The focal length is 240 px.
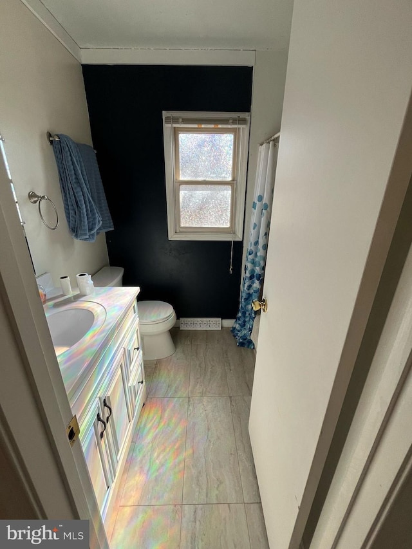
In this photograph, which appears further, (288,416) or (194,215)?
(194,215)

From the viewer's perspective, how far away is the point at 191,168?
6.81ft

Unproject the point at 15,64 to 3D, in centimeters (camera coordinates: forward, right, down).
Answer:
(115, -93, -102)

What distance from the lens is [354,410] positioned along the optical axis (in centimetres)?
54

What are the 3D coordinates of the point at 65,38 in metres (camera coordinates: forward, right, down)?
(1.52, -0.90, -1.52)

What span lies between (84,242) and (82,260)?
0.14 meters

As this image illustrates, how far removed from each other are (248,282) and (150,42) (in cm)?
192

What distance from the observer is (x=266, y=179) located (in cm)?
177

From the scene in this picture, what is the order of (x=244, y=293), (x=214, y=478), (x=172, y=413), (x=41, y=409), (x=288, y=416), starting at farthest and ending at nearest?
(x=244, y=293) → (x=172, y=413) → (x=214, y=478) → (x=288, y=416) → (x=41, y=409)

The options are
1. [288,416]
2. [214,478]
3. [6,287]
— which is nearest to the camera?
[6,287]

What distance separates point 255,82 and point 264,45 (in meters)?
0.21

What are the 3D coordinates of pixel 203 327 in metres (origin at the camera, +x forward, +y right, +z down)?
(2.53, -0.03, 0.57)

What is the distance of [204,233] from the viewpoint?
2217mm

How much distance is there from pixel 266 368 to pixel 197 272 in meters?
1.42

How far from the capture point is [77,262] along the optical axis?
5.74 feet

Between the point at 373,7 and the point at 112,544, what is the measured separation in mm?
1882

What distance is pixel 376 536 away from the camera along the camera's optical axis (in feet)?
1.56

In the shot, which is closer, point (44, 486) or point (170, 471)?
point (44, 486)

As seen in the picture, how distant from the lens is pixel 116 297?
52.5 inches

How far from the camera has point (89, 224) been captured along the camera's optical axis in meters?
1.66

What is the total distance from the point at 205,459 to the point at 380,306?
4.52 ft

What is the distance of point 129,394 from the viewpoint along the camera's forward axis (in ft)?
4.35

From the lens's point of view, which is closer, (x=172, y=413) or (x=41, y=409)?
(x=41, y=409)
